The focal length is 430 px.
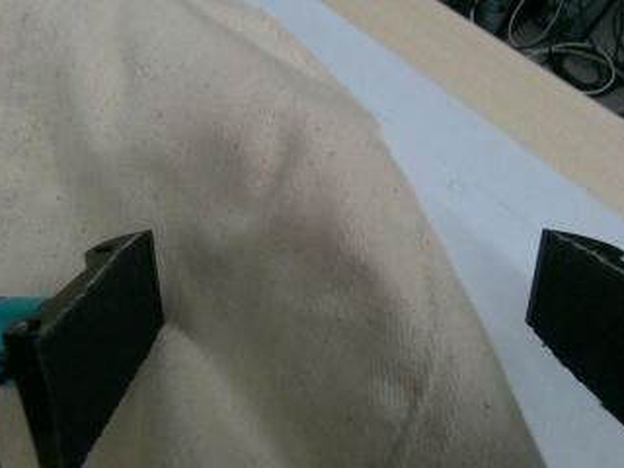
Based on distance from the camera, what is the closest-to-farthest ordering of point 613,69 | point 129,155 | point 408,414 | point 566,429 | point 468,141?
point 408,414
point 566,429
point 129,155
point 468,141
point 613,69

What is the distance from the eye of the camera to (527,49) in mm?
1235

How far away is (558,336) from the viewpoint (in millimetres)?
90

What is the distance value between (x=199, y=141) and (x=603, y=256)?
0.344 feet

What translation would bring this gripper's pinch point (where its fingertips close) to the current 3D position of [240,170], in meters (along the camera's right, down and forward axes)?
(-0.026, -0.025, 0.011)

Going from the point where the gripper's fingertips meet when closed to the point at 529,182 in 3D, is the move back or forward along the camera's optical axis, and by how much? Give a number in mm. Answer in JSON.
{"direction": "forward", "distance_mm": 31}

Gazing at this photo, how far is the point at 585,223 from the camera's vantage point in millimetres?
138

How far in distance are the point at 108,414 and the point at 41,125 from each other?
0.105m

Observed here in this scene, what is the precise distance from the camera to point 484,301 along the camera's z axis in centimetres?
12.0

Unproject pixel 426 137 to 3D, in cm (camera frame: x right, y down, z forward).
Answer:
(3.9, -3.4, 14.8)

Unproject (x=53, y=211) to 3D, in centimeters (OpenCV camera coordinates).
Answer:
(-7.4, -0.6, 11.9)

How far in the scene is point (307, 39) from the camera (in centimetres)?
16.6

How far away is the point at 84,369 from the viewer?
62mm

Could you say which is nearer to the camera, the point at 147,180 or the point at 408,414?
the point at 408,414

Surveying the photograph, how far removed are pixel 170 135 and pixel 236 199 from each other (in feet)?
0.105

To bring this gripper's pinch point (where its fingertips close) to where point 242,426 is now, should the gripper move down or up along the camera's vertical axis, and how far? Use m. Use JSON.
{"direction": "down", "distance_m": 0.038}

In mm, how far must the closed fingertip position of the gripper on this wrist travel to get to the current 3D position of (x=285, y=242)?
13

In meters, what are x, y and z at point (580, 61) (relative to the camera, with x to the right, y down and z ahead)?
(0.778, -0.502, 1.247)

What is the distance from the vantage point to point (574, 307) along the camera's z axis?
8.5 cm

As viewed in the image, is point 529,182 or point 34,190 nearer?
point 34,190

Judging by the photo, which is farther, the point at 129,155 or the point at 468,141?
the point at 468,141

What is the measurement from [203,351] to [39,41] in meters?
0.131

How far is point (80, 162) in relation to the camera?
0.127 m

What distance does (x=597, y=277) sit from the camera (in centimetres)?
7.9

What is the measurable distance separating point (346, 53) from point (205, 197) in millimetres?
87

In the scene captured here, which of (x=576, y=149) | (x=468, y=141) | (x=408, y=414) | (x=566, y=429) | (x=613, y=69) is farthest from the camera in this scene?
(x=613, y=69)

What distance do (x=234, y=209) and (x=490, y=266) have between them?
0.076 meters
